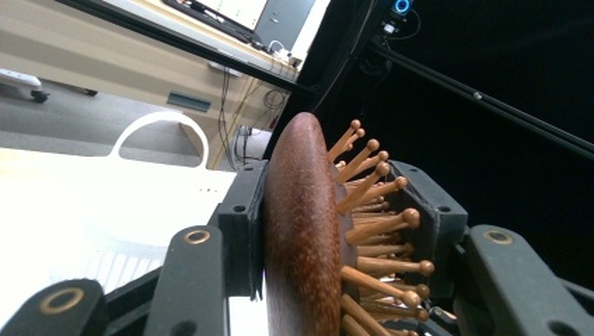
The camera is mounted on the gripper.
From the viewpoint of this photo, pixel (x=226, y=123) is one hundred sixty-seven centimetres away.
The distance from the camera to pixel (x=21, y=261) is twenty-six centimetres.
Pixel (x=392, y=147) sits one hundred forty-two centimetres from the camera.
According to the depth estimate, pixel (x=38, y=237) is twenty-nine centimetres from the camera.
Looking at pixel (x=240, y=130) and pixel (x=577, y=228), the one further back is pixel (x=240, y=130).
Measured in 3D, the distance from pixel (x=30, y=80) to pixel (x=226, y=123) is ninety-five centimetres.
